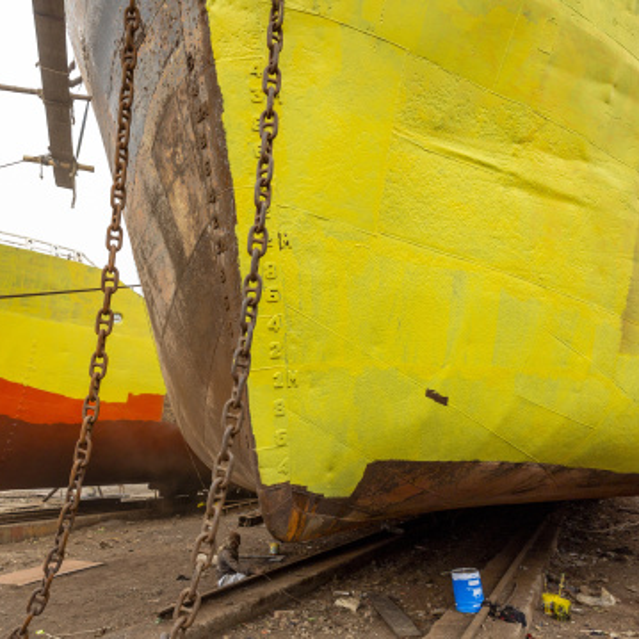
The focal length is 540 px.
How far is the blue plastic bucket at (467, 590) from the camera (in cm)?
345.9
